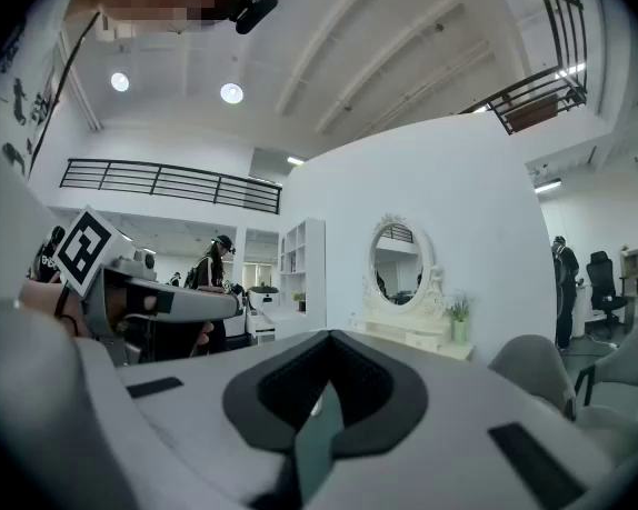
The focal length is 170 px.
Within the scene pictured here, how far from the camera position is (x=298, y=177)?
2878 millimetres

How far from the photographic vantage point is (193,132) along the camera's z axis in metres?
3.141

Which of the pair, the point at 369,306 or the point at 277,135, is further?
the point at 277,135

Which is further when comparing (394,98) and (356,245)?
(394,98)

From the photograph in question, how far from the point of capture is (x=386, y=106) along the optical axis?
3.416 m

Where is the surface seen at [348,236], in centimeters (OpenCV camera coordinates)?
(28.4, -18.2, 159.7)

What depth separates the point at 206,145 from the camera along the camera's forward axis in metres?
3.256

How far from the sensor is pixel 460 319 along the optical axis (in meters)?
0.670

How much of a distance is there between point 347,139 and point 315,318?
5.309 meters

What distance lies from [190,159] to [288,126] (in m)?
2.742

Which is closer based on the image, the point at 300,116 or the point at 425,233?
the point at 425,233

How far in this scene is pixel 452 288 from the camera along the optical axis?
0.775m

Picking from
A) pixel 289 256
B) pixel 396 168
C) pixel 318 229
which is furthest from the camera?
pixel 289 256

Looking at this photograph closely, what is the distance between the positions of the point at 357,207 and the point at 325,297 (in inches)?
41.16

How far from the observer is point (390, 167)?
1.194 metres

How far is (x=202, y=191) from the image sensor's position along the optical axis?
9.938 feet

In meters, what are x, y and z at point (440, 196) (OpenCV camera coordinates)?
(0.751, -0.360, 0.857)

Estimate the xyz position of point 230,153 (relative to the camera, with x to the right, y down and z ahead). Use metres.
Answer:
(-2.225, -2.469, 3.529)

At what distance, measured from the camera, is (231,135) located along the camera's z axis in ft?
11.681

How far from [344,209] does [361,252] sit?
1.735 ft

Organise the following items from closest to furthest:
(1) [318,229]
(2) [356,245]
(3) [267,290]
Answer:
(2) [356,245], (1) [318,229], (3) [267,290]

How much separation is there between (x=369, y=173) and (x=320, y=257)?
1.030 metres

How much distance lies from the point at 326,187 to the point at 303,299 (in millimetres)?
1408
